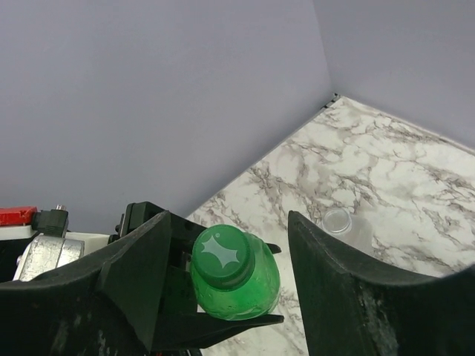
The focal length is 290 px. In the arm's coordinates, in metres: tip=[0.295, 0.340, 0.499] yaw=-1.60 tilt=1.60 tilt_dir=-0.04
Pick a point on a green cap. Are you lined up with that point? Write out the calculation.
Green cap: pixel (223, 259)
Going straight down, the gripper lands at: (261, 261)
Gap right in the image ≈ -0.007 m
Gap up in the image ≈ -0.017 m
Image right, in the arm's axes = (cos(yaw), sin(yaw)) = (cos(-1.60), sin(-1.60)) = (-0.029, -1.000)
Image up, in the arm's axes = (-sin(yaw), cos(yaw)) = (1.000, -0.029)
Move = gap right × image right + gap up × image up = -0.007 × (-0.029, -1.000) + (-0.017) × (1.000, -0.029) = (-0.017, 0.007) m
Target = tip + move = (0.295, 0.340) + (-0.017, 0.007) = (0.278, 0.347) m
Distance to move = √((-0.017)² + 0.007²) = 0.018 m
Lined up (within 0.02 m)? 0.018 < 0.02, so yes
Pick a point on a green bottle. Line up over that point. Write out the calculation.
Green bottle: pixel (234, 272)
Going straight down, the gripper lands at: (261, 261)
Gap right in the image ≈ -0.002 m
Gap up in the image ≈ -0.023 m
Image right, in the arm's axes = (cos(yaw), sin(yaw)) = (cos(-1.60), sin(-1.60)) = (-0.029, -1.000)
Image up, in the arm's axes = (-sin(yaw), cos(yaw)) = (1.000, -0.029)
Move = gap right × image right + gap up × image up = -0.002 × (-0.029, -1.000) + (-0.023) × (1.000, -0.029) = (-0.023, 0.003) m
Target = tip + move = (0.295, 0.340) + (-0.023, 0.003) = (0.272, 0.343) m
Distance to move = √((-0.023)² + 0.003²) = 0.023 m
Already lined up (within 0.02 m)? 0.023 ≥ 0.02, so no
